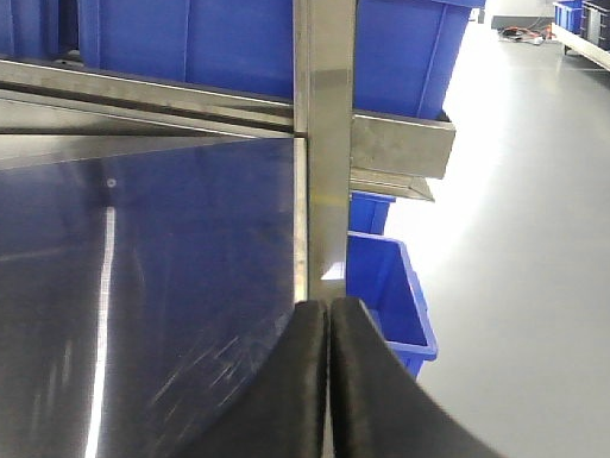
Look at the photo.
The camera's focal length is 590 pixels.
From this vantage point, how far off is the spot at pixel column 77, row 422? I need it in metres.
About 0.300 metres.
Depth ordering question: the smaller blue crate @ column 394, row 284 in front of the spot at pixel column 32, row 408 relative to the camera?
No.
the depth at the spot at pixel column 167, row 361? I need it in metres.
About 0.339 metres.
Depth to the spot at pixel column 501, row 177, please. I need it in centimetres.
About 242.3 centimetres.
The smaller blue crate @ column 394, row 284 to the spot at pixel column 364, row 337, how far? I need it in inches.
About 46.5 inches.
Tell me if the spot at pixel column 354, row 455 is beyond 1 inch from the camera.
Yes.
